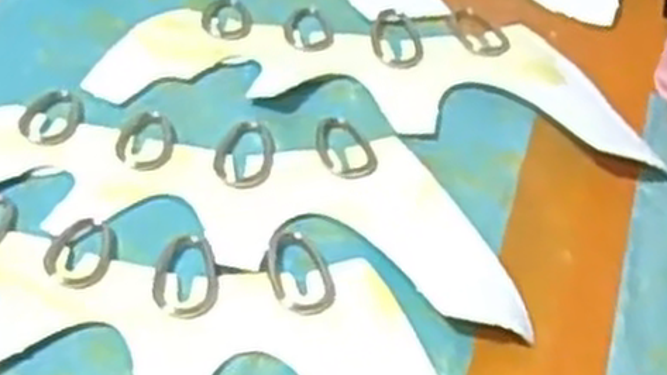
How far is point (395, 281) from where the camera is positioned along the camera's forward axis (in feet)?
1.17

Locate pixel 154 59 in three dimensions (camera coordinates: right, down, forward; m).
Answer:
(-0.069, -0.049, 0.417)

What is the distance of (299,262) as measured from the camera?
35.9cm

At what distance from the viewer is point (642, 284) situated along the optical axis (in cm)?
37.7

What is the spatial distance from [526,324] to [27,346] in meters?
0.16

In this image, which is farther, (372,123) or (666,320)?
(372,123)

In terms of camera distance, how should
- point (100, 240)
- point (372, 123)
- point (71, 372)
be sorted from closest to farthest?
point (71, 372) < point (100, 240) < point (372, 123)

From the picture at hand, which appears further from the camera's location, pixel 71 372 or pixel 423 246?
pixel 423 246

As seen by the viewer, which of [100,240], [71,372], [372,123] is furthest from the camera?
[372,123]

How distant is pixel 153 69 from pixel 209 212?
0.07 metres

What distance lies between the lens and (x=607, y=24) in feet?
1.54

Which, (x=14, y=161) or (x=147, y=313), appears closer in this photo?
(x=147, y=313)

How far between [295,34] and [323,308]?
0.447 ft

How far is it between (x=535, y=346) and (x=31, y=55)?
0.22m

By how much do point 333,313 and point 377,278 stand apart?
0.02 m

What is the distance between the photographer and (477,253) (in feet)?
1.21

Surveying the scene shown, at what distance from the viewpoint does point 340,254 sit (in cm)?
36.2

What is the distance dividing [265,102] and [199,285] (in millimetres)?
89

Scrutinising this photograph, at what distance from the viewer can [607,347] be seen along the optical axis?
0.36 m

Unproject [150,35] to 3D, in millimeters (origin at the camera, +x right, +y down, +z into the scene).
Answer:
(-72, -60, 426)

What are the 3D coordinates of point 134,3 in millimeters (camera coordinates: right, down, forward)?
(-81, -75, 441)

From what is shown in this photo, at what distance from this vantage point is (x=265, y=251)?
0.36 meters

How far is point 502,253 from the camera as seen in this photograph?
37.9 cm
